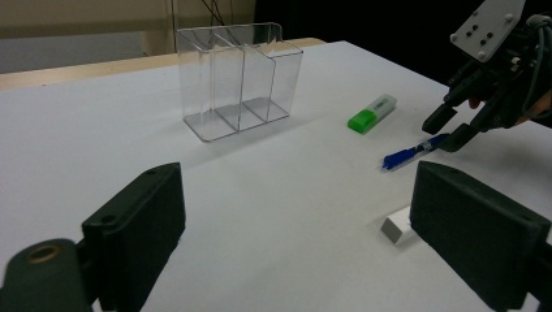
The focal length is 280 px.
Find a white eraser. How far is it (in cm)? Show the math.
Pixel: (397, 230)
Edge pixels: (393, 213), (406, 239)
Span in pixels = √((406 - 393)² + (239 - 213)²) = 29 px
Real span ≈ 2.3 cm
Distance from the camera = focal length × real span / span in pixels = 280 × 2.3 / 29 = 22.2 cm
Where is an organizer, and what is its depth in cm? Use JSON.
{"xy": [238, 61], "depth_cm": 27.0}
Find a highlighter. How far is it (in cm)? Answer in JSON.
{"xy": [362, 121], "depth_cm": 36.7}
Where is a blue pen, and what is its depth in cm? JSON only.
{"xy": [397, 159], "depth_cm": 31.9}
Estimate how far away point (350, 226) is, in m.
0.25
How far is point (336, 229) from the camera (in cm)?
24.1
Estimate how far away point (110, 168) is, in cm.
25.8
